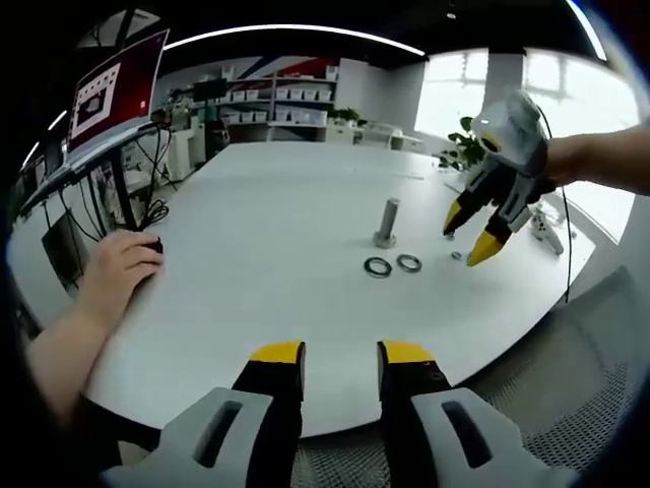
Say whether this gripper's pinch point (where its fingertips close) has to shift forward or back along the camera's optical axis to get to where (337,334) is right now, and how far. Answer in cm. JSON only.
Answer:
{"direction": "forward", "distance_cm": 5.5}

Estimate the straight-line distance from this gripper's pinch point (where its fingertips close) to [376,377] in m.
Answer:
0.067

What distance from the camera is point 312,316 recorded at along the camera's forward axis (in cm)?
19.3

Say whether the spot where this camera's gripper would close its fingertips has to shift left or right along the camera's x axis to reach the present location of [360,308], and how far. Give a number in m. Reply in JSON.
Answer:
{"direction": "right", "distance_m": 0.025}

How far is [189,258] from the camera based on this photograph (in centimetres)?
23.1

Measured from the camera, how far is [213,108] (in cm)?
259.9

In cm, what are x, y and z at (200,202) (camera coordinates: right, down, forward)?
(-27.4, -9.0, 36.1)

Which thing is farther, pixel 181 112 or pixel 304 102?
pixel 304 102

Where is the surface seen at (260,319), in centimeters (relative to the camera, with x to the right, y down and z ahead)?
(-7.1, 6.6, 18.2)

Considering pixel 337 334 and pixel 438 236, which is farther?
pixel 438 236

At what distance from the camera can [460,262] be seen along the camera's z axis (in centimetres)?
29.1

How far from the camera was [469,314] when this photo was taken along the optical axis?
0.208 metres

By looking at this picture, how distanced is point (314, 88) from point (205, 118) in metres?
2.508

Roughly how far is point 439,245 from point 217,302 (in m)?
0.323

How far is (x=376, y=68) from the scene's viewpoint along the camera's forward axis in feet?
12.151

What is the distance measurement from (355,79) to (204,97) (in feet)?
10.724

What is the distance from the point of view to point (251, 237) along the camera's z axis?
0.286 metres

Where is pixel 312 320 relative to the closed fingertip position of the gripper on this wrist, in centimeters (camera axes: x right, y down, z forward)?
(-2.1, 1.6, 6.5)

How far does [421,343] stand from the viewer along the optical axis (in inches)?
6.97

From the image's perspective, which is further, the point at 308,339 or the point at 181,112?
the point at 181,112

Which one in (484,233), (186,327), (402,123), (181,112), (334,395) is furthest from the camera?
(402,123)

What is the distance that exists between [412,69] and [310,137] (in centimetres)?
275.6

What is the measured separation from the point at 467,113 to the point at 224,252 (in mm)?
3605

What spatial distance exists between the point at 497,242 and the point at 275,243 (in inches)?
10.73

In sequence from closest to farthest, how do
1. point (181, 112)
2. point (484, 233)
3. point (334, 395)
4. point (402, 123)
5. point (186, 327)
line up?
1. point (334, 395)
2. point (186, 327)
3. point (484, 233)
4. point (181, 112)
5. point (402, 123)

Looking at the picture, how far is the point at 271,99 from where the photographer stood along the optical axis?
3.743 meters

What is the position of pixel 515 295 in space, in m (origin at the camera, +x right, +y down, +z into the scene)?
(0.268, 0.071, 0.236)
